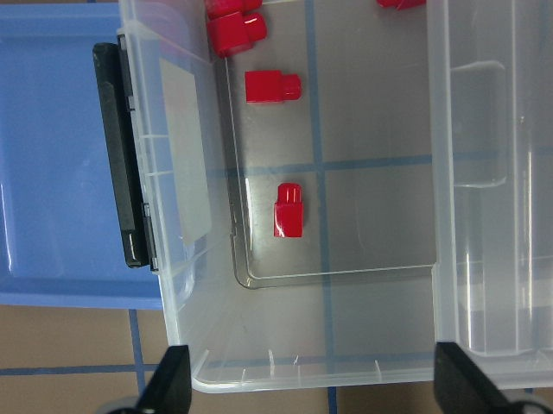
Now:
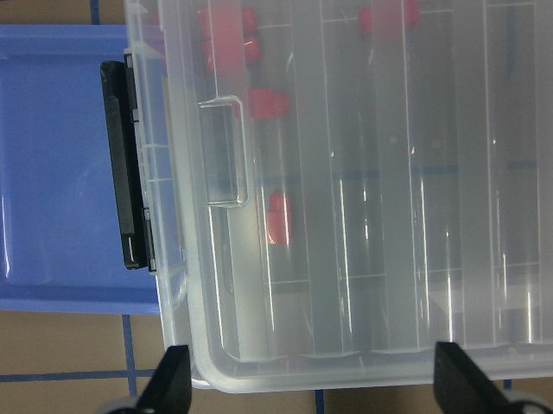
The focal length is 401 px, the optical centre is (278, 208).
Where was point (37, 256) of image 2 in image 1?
[40, 249]
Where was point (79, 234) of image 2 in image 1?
[81, 226]
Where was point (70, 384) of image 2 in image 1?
[78, 378]
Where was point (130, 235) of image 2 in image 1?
[130, 232]
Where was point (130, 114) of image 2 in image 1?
[126, 101]
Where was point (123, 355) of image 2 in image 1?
[130, 349]
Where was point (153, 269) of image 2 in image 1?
[155, 268]
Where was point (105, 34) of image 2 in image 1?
[102, 13]
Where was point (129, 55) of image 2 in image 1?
[122, 36]
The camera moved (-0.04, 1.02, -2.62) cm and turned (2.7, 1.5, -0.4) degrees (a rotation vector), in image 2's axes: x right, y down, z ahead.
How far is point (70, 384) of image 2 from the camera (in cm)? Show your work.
Same point in image 1: (78, 378)
Lens distortion: small
With the camera's turn undone = (78, 378) rotated by (-2.7, -1.5, 0.4) degrees = (59, 402)
Disparity in y = 402 - 384 = 18 px
Pixels from centre = 402 - 208 = 194 px
Depth = (focal length · move down - pixels from centre · move ahead) / disparity = (401 · 1.02 - 194 · (-2.62)) / 18 = (409.02 - (-508.28)) / 18 = 917.3 / 18 = 51.0 cm
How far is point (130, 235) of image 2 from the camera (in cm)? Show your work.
Same point in image 1: (130, 232)
Lens distortion: small
With the camera's turn undone = (130, 232) rotated by (-2.7, -1.5, 0.4) degrees = (117, 250)
Disparity in y = 250 - 235 = 15 px
Pixels from centre = 250 - 208 = 42 px
Depth = (focal length · move down - pixels from centre · move ahead) / disparity = (401 · 1.02 - 42 · (-2.62)) / 15 = (409.02 - (-110.04)) / 15 = 519.06 / 15 = 34.6 cm
